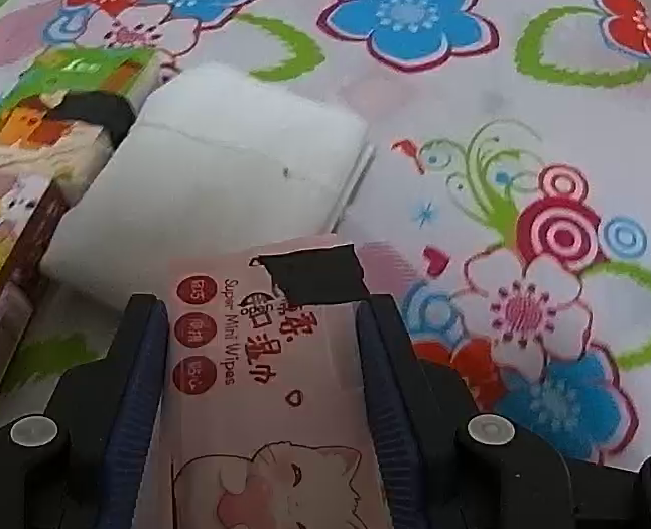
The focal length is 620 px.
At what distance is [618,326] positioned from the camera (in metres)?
0.162

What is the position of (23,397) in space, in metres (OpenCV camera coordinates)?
(-0.082, 0.040, 0.156)

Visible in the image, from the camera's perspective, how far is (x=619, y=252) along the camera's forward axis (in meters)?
0.177

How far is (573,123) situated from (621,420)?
11.4cm

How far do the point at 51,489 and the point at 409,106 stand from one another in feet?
0.612

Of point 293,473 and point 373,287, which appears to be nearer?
point 293,473

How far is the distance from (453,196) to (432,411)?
0.381 feet

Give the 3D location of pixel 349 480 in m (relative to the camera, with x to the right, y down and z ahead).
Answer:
(0.005, 0.038, 0.106)

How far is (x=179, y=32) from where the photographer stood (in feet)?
0.874

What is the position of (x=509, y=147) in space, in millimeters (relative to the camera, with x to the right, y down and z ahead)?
(64, -39, 207)

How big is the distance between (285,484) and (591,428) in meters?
0.084

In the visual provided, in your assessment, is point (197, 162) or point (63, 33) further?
point (63, 33)

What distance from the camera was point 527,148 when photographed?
0.206m

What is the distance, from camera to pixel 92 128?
191mm

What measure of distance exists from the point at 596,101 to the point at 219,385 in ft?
0.600

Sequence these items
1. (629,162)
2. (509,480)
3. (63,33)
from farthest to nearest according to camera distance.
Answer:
(63,33), (629,162), (509,480)

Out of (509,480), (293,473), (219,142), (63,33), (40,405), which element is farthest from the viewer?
(63,33)

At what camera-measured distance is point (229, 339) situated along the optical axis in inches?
4.84

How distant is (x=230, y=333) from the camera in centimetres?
12.4

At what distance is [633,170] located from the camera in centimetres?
19.6

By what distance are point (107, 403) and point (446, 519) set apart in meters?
0.051

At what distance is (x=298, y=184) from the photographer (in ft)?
0.569

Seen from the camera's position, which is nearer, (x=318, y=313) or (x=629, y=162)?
(x=318, y=313)
